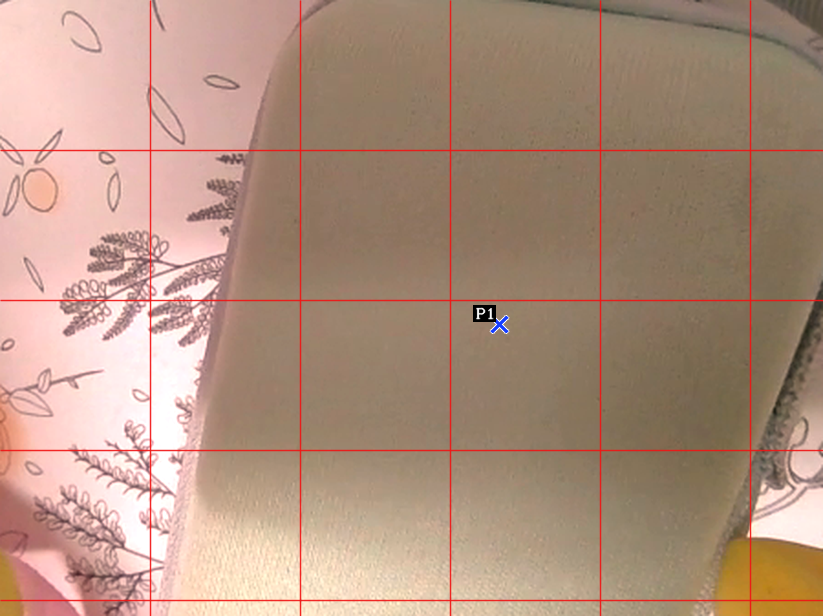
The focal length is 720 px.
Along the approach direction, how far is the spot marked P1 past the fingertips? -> 0.9 cm
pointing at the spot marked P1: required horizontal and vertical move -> 1.6 cm to the right, 3.3 cm up
